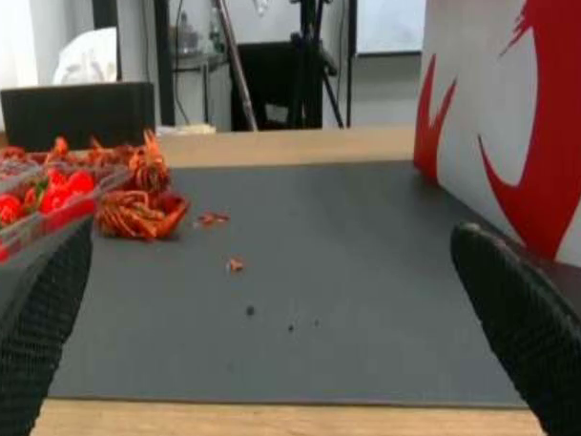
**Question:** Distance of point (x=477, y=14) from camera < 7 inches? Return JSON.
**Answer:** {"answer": false}

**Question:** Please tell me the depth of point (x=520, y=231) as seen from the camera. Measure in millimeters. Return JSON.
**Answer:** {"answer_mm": 343}

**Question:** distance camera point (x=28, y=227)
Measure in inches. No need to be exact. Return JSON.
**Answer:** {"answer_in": 13}

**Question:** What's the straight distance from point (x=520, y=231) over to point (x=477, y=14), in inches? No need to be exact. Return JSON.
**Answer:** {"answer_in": 5}

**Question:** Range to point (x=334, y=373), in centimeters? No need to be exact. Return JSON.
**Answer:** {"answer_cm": 22}

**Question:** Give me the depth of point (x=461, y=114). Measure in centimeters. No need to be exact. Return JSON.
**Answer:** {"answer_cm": 42}

